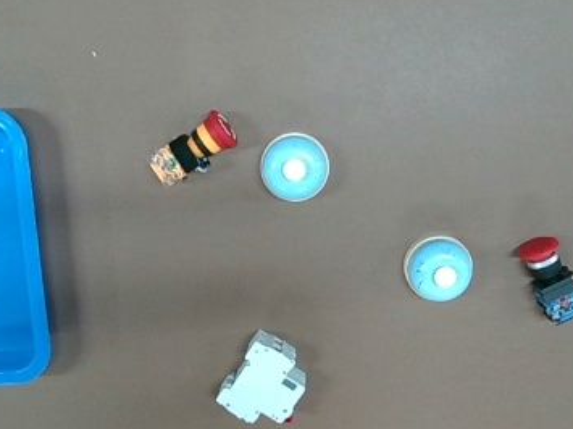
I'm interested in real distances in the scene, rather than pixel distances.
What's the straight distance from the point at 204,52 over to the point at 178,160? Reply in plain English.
~10.3 cm
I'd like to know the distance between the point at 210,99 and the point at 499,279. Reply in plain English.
I'd say 32.5 cm.
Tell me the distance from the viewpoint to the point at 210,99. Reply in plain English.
The point at 210,99 sits about 58.6 cm away.
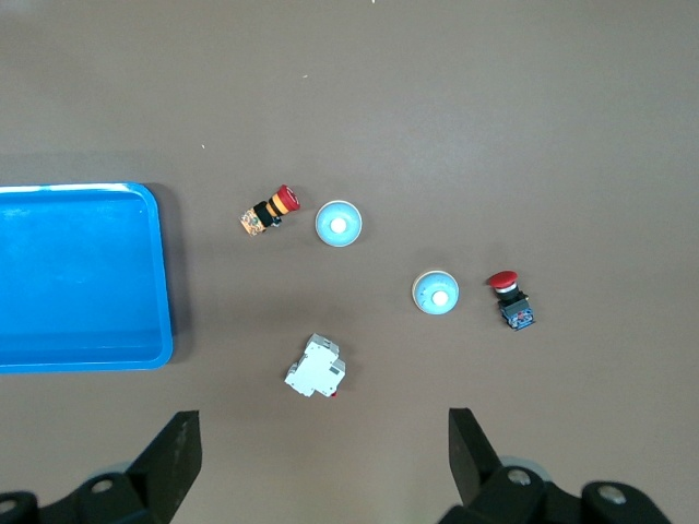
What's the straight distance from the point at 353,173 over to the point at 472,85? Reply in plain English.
~19.4 cm
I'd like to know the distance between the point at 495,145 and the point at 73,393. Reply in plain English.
I'd say 71.8 cm.
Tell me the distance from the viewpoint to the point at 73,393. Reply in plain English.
The point at 73,393 sits about 64.0 cm away.
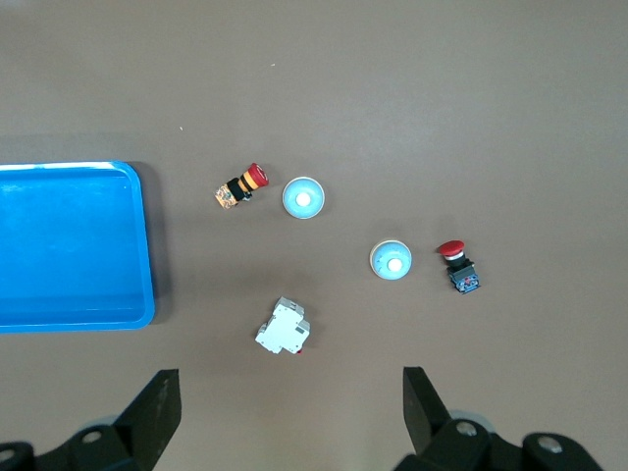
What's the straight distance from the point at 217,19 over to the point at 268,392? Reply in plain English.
~59.5 cm
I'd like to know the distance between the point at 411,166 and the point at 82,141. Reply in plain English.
I'd say 50.3 cm.
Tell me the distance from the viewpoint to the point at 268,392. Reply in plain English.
The point at 268,392 sits about 65.0 cm away.
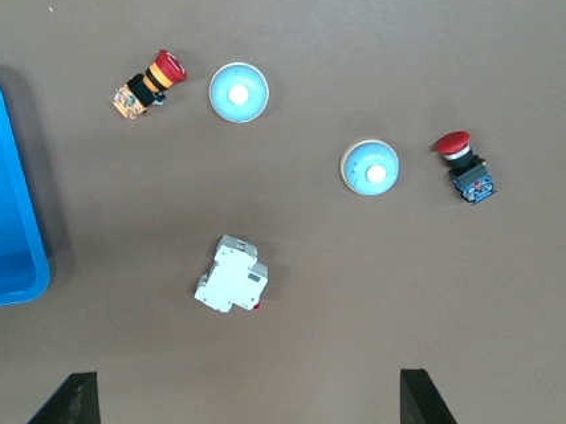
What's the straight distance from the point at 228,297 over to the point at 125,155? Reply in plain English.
~19.7 cm
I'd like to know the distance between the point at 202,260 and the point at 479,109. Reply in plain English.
I'd say 36.1 cm.
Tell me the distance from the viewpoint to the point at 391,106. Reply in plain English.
The point at 391,106 sits about 56.4 cm away.
